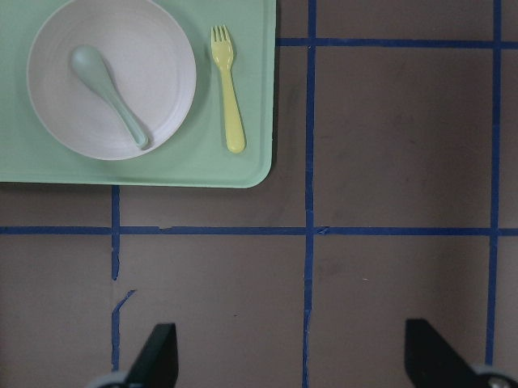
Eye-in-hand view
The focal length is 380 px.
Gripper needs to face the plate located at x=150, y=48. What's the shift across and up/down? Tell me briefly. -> 6.0 inches to the left and 8.1 inches up, then it's aligned.
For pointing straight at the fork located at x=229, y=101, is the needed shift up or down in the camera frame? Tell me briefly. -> Move the hand up.
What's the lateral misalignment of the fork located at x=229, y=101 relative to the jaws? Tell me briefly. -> Should be 2.1 inches to the left.
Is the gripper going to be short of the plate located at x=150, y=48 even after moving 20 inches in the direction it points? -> nope
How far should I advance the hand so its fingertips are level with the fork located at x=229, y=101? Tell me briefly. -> Around 12.5 inches to go.
